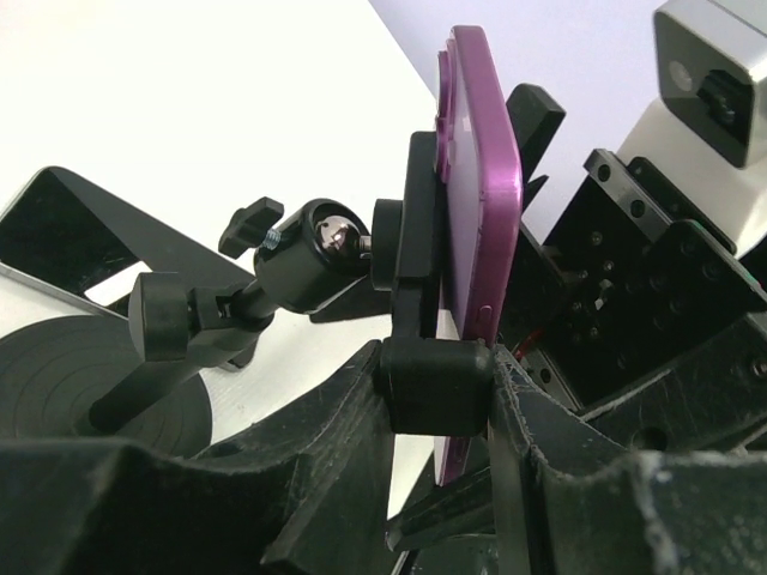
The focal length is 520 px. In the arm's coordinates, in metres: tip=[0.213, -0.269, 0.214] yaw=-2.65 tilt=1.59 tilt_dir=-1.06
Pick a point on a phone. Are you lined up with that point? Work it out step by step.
Phone: pixel (71, 242)
Spot straight below the gripper: (146, 503)
Offset right in the picture ~ -0.088 m
Offset up in the picture ~ 0.109 m
Picture right, in the arm's axes = (cos(yaw), sin(yaw)) = (cos(-2.65), sin(-2.65)) = (-0.882, -0.472)
Picture up, in the arm's axes = (-sin(yaw), cos(yaw)) = (0.472, -0.882)
Move = offset right * picture right + offset up * picture up = -0.088 * (-0.882, -0.472) + 0.109 * (0.472, -0.882) = (0.129, -0.055) m
New position = tip + move = (0.213, -0.269) + (0.129, -0.055) = (0.342, -0.324) m
Length of the move = sqrt(0.129**2 + (-0.055)**2) = 0.140 m
Lined up (within 0.02 m)? 0.140 >= 0.02, so no
